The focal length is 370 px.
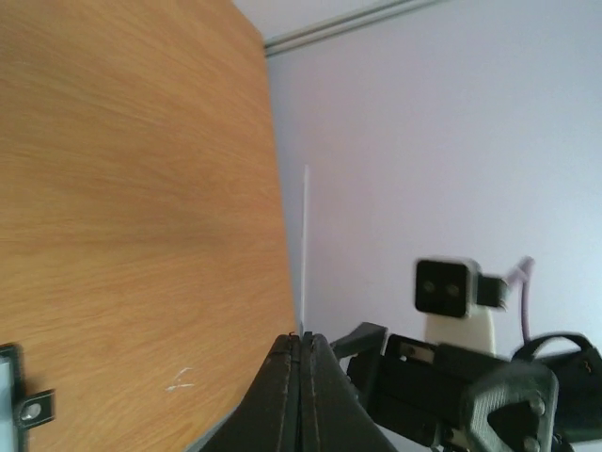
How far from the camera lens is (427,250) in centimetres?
72.6

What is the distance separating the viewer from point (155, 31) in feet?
1.568

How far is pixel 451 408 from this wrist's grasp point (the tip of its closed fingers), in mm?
193

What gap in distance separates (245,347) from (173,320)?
0.177 metres

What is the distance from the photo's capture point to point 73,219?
13.13 inches

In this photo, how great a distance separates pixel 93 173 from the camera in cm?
36.0

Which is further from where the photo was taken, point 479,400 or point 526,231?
point 526,231

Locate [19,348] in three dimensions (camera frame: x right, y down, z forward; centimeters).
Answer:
(-21.1, 9.5, 27.6)

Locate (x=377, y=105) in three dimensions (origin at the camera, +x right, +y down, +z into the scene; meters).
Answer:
(0.167, -0.246, 0.769)

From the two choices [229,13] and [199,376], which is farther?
[229,13]

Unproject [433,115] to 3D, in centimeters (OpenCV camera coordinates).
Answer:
(26.9, -21.4, 72.9)

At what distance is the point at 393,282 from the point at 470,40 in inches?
19.52

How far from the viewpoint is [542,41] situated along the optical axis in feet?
2.165

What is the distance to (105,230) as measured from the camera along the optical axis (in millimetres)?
364

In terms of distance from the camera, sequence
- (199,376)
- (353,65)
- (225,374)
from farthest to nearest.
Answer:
(353,65) > (225,374) > (199,376)

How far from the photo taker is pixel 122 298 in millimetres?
371

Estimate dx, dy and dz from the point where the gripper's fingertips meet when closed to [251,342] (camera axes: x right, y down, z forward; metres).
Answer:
(-0.076, 0.159, 0.501)

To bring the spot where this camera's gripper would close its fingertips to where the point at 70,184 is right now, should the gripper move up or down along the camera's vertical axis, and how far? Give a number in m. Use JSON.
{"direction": "up", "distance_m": 0.070}

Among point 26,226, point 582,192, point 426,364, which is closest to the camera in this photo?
point 426,364

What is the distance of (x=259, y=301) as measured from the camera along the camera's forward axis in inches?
25.13

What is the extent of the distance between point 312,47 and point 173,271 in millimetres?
620

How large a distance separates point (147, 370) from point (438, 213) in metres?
0.576

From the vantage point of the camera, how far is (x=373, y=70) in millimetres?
775

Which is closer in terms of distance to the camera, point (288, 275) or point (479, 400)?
point (479, 400)

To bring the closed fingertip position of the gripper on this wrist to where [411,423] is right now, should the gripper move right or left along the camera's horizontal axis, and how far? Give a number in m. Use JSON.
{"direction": "right", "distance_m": 0.075}

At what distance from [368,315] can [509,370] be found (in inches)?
22.83

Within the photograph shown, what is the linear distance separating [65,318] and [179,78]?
1.140 ft
